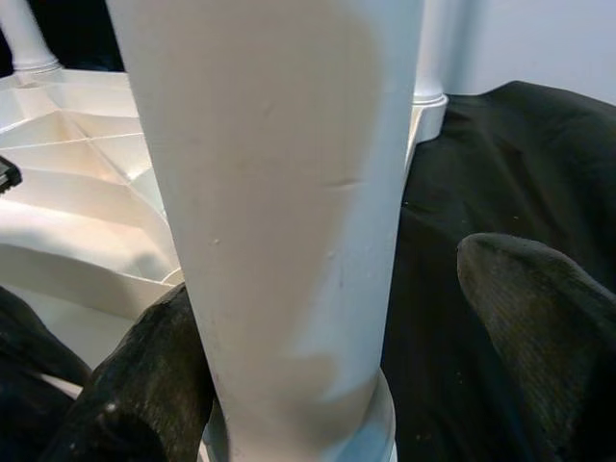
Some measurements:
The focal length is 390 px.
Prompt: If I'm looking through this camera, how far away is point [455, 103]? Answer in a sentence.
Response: From the lens, point [455, 103] is about 0.519 metres away.

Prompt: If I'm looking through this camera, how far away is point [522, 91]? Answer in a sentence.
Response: From the lens, point [522, 91] is about 0.481 metres away.

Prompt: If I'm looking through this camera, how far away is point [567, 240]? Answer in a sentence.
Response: From the lens, point [567, 240] is about 0.325 metres away.

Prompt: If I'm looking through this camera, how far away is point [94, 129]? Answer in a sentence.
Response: From the lens, point [94, 129] is about 0.363 metres away.

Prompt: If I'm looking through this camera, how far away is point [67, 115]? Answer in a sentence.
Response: From the lens, point [67, 115] is about 0.373 metres away.

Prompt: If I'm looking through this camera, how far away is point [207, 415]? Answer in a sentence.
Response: From the lens, point [207, 415] is about 0.069 metres away.

